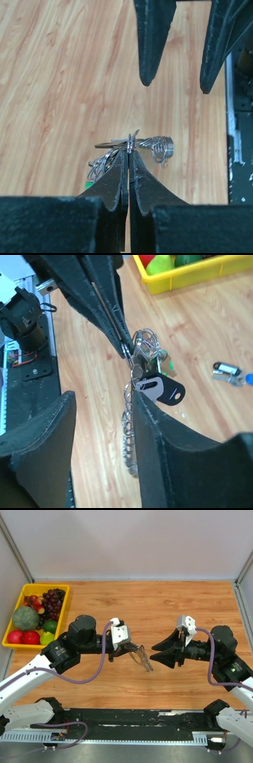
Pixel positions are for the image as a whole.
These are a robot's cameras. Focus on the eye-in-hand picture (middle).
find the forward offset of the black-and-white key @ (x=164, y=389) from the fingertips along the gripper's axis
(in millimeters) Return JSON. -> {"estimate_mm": 34}
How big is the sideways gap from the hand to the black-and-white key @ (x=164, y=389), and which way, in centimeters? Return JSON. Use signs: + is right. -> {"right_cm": 5.5}
